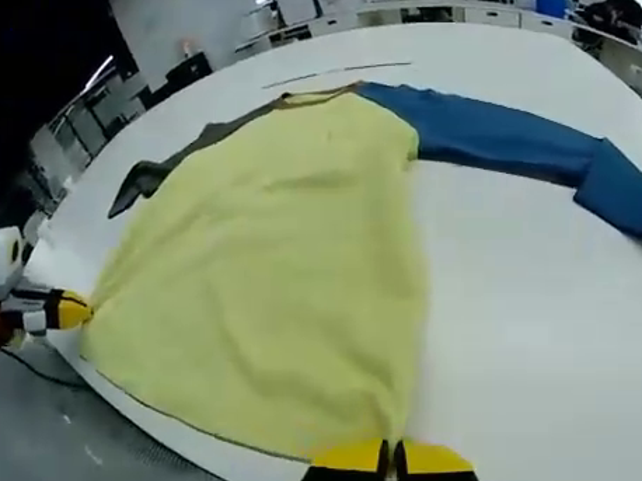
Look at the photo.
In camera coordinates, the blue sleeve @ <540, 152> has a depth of 20.3 centimetres.
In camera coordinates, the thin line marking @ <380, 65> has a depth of 45.8 centimetres.
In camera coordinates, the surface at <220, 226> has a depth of 25.7 centimetres.
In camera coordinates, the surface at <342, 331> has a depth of 15.1 centimetres.
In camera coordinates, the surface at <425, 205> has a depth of 19.6 centimetres.
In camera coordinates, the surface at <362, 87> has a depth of 37.0 centimetres.
